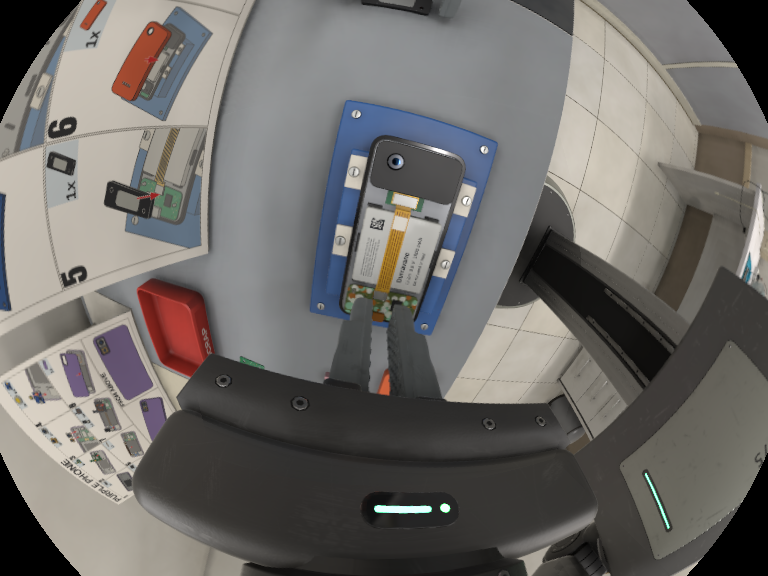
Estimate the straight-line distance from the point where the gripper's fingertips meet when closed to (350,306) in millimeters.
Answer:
31

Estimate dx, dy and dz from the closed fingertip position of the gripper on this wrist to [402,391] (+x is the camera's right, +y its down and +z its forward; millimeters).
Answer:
(9, 21, -66)

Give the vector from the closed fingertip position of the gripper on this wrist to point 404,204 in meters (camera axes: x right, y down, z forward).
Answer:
(0.014, -0.066, -0.011)

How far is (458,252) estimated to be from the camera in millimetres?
184

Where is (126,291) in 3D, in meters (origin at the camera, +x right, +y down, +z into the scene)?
(-0.347, 0.005, 0.211)

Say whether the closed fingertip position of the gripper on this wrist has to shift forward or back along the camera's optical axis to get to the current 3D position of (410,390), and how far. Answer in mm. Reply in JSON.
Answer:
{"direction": "back", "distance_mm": 67}

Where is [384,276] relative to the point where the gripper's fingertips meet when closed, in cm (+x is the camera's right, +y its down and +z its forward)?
(0.3, -2.4, 0.7)

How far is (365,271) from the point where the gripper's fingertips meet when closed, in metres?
0.029

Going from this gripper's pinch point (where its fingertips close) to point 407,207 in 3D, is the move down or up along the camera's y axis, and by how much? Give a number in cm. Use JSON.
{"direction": "up", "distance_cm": 6.4}

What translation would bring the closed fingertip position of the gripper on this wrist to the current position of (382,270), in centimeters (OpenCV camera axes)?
(0.1, -2.8, 0.5)

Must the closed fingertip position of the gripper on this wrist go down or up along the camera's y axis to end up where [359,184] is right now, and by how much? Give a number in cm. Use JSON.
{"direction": "up", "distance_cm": 7.8}

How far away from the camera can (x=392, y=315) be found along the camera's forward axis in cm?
14.5

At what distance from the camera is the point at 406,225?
144 millimetres

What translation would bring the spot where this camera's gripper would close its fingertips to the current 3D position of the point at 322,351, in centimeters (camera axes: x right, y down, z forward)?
(-5.9, 4.7, 9.0)

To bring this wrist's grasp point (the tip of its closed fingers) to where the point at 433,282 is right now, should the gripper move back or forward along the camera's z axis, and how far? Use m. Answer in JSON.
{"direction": "forward", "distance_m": 0.020}

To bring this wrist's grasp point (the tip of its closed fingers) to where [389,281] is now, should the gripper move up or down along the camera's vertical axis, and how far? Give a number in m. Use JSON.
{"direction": "up", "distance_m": 0.021}

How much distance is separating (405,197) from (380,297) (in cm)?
6.8

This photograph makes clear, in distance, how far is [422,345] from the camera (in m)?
0.113
